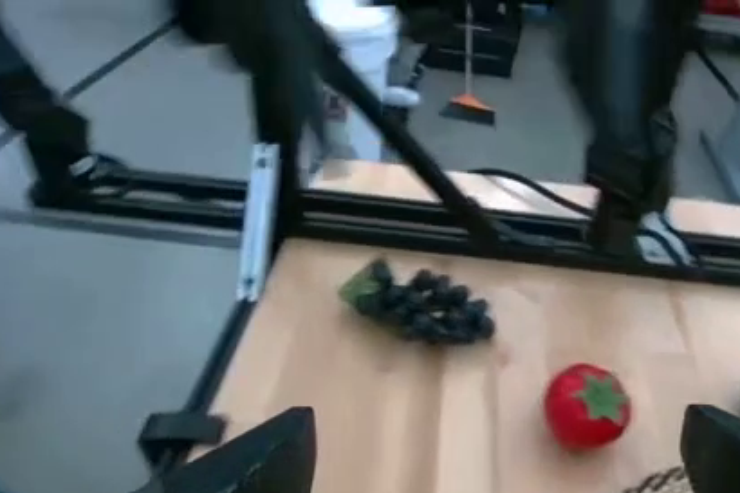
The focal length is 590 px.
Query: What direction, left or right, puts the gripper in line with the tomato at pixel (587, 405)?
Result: right
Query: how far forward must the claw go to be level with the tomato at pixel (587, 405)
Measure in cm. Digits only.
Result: 28.3
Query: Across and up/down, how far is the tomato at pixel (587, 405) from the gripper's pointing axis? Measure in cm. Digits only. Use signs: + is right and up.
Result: [9.5, -14.6]
